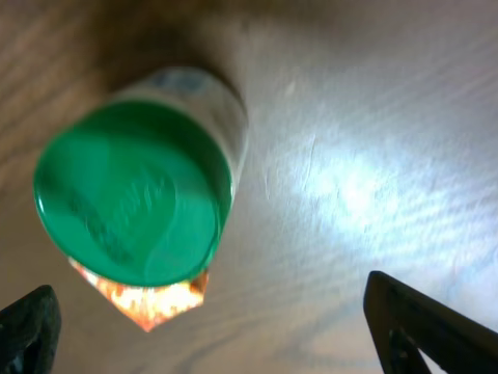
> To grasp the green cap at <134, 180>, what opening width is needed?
6.2 cm.
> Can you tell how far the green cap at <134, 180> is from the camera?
10.2 cm.
